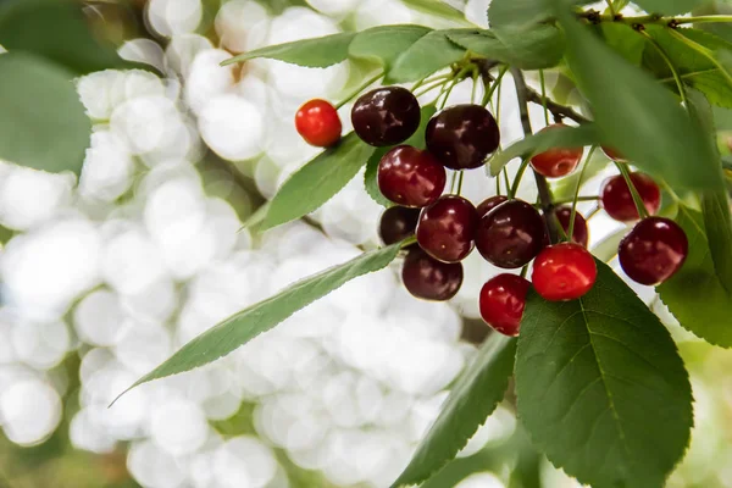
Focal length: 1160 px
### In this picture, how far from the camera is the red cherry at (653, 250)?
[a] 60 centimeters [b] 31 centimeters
b

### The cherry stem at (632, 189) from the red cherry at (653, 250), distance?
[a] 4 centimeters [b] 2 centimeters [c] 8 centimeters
b

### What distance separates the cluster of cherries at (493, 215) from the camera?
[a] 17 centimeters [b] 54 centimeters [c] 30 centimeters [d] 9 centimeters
c

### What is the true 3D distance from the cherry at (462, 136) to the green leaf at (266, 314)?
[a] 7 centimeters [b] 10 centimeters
a

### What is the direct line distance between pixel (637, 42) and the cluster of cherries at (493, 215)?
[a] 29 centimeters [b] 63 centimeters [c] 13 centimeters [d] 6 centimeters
d

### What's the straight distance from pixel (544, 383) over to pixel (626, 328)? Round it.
3 centimeters.

